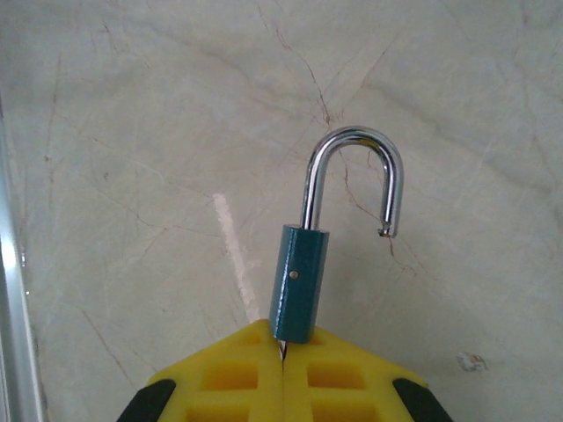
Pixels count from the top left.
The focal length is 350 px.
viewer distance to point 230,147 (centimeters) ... 13.3
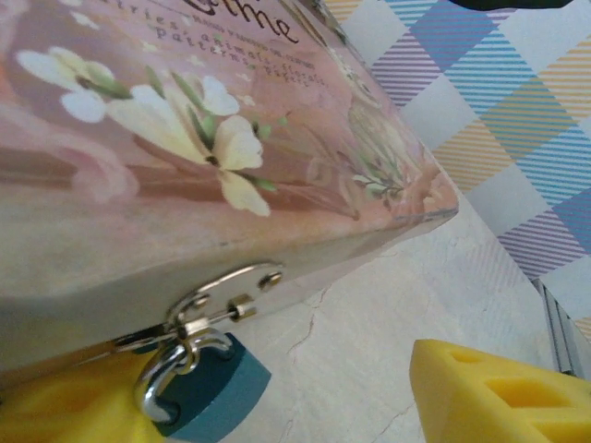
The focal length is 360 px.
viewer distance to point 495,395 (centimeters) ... 6.3
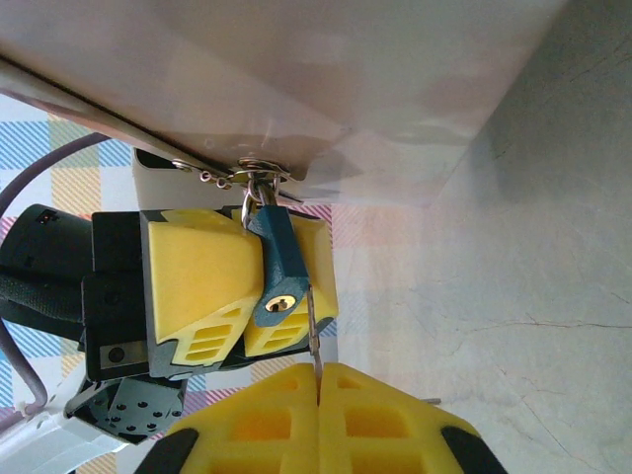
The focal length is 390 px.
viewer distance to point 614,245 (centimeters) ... 12.8
